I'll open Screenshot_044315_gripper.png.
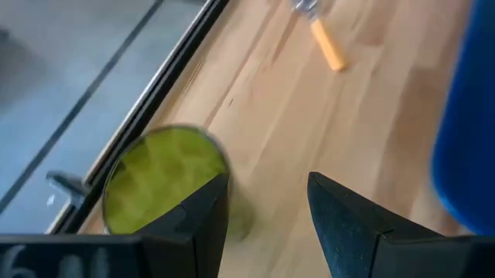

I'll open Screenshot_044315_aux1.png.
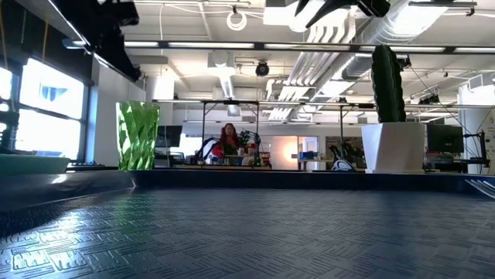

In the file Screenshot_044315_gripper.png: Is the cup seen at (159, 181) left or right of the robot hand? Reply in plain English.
Measured against the claw, the cup seen at (159, 181) lies left.
